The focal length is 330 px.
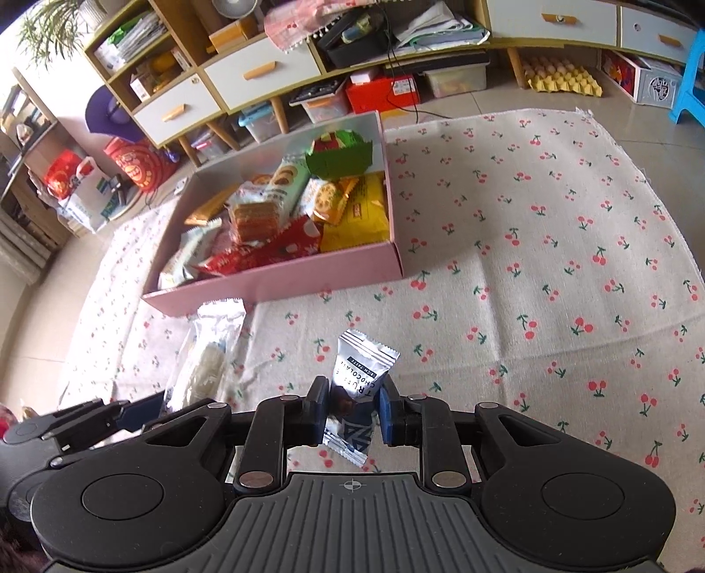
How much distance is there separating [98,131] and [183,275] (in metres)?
1.313

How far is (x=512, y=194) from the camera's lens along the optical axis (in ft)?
0.839

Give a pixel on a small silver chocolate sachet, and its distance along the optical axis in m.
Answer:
(358, 388), 0.123 m

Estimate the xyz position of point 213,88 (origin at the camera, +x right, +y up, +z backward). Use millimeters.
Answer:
(-475, 729, -864)

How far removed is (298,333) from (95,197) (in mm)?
1778

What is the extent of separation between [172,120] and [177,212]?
981 millimetres

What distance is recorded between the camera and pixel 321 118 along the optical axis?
1.026 metres

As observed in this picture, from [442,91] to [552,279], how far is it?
0.969 m

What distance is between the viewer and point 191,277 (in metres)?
0.262

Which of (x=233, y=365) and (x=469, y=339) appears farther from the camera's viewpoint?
(x=233, y=365)

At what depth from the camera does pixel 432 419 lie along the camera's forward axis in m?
0.082

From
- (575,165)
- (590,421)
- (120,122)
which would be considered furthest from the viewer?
(120,122)

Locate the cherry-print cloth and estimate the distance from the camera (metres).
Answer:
(551, 273), 0.210 metres

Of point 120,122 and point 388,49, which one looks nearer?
point 388,49

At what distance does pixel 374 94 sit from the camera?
2.934 ft

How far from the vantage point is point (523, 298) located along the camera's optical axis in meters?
0.210

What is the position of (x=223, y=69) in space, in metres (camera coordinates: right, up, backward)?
(-0.422, 0.759, -0.807)

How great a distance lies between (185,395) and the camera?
0.178 m

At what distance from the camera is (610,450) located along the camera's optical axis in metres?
0.140
